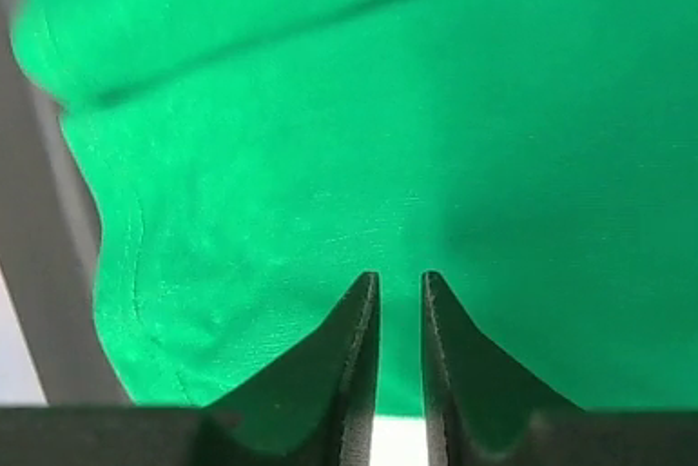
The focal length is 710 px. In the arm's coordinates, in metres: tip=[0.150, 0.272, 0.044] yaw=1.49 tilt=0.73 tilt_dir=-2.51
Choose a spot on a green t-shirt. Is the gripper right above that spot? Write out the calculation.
Green t-shirt: pixel (604, 38)
Going straight down, the gripper lands at: (459, 242)
Gap right in the image: about 0.032 m
Gap up in the image: about 0.050 m
Image right, in the arm's axes = (cos(yaw), sin(yaw)) = (cos(1.49), sin(1.49)) = (0.081, 0.997)
Image up, in the arm's axes = (-sin(yaw), cos(yaw)) = (-0.997, 0.081)
Move = gap right * image right + gap up * image up = 0.032 * (0.081, 0.997) + 0.050 * (-0.997, 0.081) = (-0.047, 0.036) m
Goal = tip + move = (0.150, 0.272) + (-0.047, 0.036) = (0.103, 0.308) m
Length of the move = sqrt((-0.047)^2 + 0.036^2) = 0.059 m
Lined up (within 0.02 m)? 0.059 >= 0.02, so no
